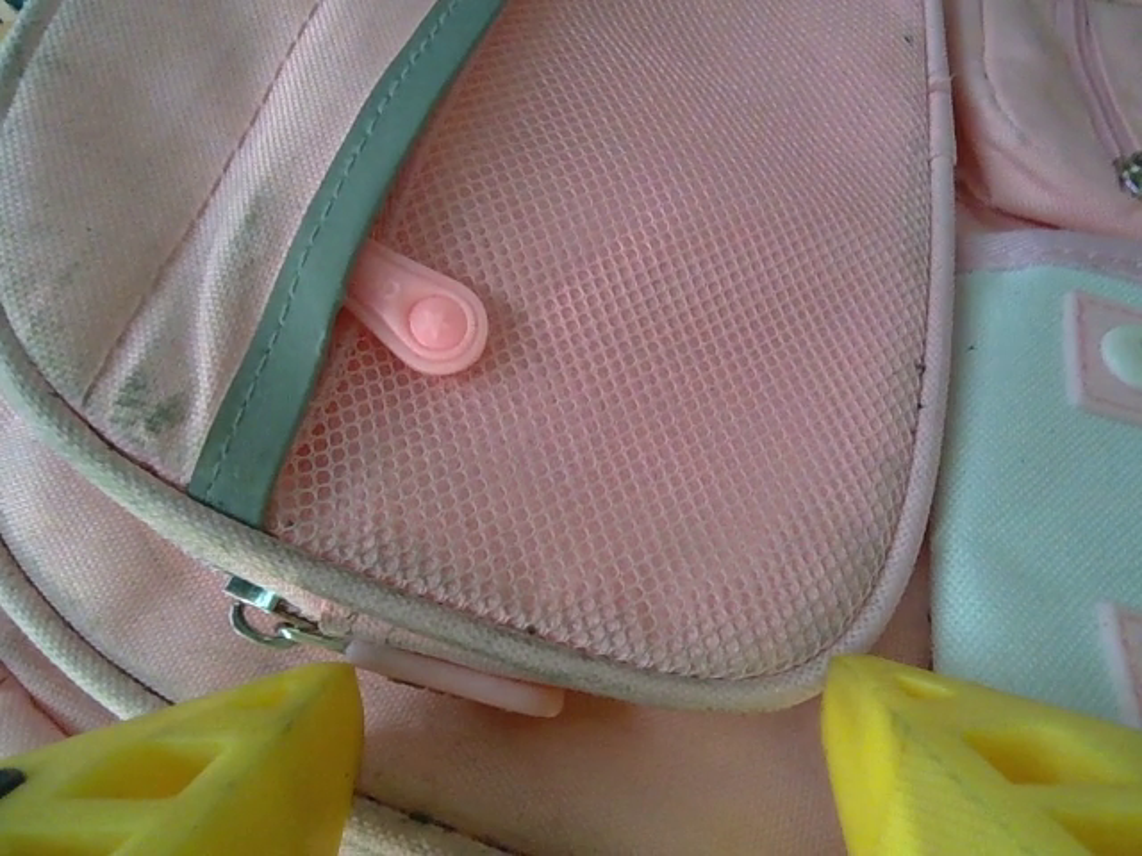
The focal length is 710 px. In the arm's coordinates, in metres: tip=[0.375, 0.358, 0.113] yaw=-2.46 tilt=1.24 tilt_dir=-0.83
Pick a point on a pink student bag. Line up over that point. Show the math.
Pink student bag: at (477, 348)
Going straight down, the gripper lands at: (589, 702)
Offset right in the picture ≈ -0.010 m
Offset up in the picture ≈ 0.039 m
Picture right, in the arm's axes = (cos(yaw), sin(yaw)) = (cos(-2.46), sin(-2.46)) = (-0.777, -0.630)
Picture up, in the arm's axes = (-sin(yaw), cos(yaw)) = (0.630, -0.777)
Move = offset right × picture right + offset up × picture up = -0.010 × (-0.777, -0.630) + 0.039 × (0.630, -0.777) = (0.032, -0.024) m
New position = tip + move = (0.375, 0.358) + (0.032, -0.024) = (0.407, 0.334) m
Length of the move = √(0.032² + (-0.024)²) = 0.040 m
Lined up before the move (within 0.02 m)? 0.040 ≥ 0.02, so no
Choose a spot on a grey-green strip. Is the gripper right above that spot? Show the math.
Grey-green strip: at (268, 396)
Going straight down, the gripper lands at: (589, 702)
Offset right in the picture ≈ -0.036 m
Offset up in the picture ≈ 0.028 m
Picture right, in the arm's axes = (cos(yaw), sin(yaw)) = (cos(-2.46), sin(-2.46)) = (-0.777, -0.630)
Picture up, in the arm's axes = (-sin(yaw), cos(yaw)) = (0.630, -0.777)
Move = offset right × picture right + offset up × picture up = -0.036 × (-0.777, -0.630) + 0.028 × (0.630, -0.777) = (0.046, 0.001) m
New position = tip + move = (0.375, 0.358) + (0.046, 0.001) = (0.421, 0.359) m
Length of the move = √(0.046² + 0.001²) = 0.046 m
Lined up (within 0.02 m)? 0.046 ≥ 0.02, so no
